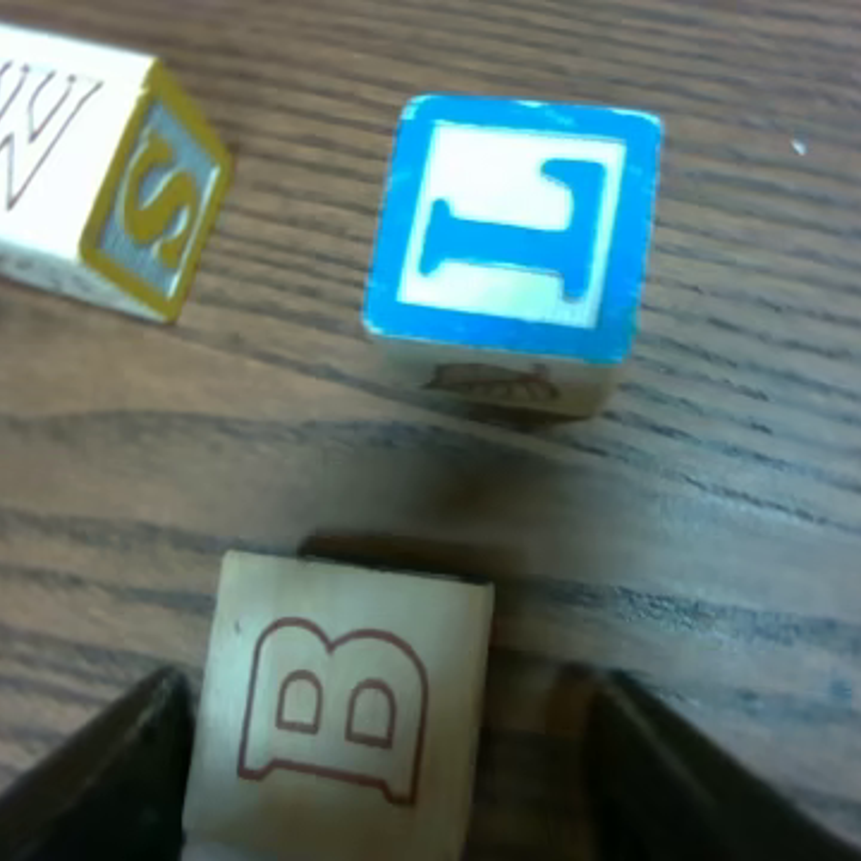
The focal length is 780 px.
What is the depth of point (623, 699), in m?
0.082
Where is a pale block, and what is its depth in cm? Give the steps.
Location: (347, 658)
Endpoints: (201, 698), (477, 733)
Apparent span = √((477 - 201)² + (733 - 698)²) = 278 px
Physical span ≈ 3.0 cm
Depth = focal length × physical span / apparent span = 780 × 3.0 / 278 = 8.4 cm
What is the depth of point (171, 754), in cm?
8.5
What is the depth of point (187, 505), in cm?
11.9
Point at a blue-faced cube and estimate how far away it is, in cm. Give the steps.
Location: (522, 178)
Endpoints: (379, 229), (644, 269)
Apparent span = √((644 - 379)² + (269 - 229)²) = 268 px
Physical span ≈ 2.9 cm
Depth = focal length × physical span / apparent span = 780 × 2.9 / 268 = 8.4 cm
